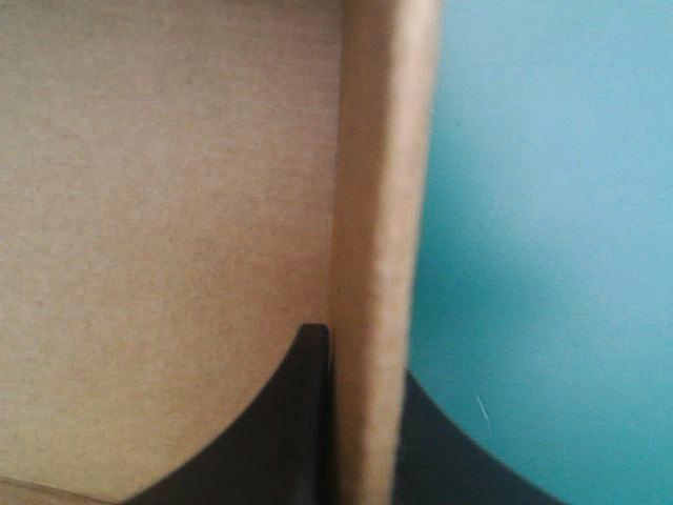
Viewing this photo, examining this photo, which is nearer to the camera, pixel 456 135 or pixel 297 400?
pixel 297 400

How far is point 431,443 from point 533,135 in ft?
0.37

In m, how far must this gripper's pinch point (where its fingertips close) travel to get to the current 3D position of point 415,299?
0.06

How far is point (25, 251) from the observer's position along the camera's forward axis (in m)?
0.16

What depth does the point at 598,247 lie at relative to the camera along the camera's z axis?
16.0 cm

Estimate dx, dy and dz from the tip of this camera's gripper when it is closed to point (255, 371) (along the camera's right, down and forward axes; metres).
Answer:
(-0.026, 0.012, 0.037)

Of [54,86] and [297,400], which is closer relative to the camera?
[297,400]

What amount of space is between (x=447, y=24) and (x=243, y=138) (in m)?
0.07

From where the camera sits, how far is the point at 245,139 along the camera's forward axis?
0.14 metres

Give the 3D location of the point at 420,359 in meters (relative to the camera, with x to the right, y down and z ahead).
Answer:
(0.028, 0.043, 0.173)

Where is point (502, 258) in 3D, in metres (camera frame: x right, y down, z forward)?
(0.053, 0.009, 0.165)

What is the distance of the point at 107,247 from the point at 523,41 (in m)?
0.14

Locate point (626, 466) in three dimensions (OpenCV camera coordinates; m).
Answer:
(0.092, 0.076, 0.166)

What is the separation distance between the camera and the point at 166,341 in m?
0.16

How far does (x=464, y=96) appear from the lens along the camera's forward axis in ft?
0.53

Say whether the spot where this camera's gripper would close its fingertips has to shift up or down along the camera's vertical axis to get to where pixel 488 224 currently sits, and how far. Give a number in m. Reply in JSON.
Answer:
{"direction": "up", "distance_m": 0.033}

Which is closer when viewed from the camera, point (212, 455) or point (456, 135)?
point (212, 455)

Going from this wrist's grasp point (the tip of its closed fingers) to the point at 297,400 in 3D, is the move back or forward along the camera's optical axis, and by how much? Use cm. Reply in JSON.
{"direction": "back", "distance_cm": 3.6}

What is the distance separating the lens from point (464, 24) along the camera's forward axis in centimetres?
15.8

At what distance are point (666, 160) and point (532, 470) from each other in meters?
0.11

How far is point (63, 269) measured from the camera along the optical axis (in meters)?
0.16

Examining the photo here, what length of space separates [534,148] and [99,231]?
13.3cm

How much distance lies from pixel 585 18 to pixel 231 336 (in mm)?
140

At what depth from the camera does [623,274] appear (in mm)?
160

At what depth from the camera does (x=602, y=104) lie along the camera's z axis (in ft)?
0.51
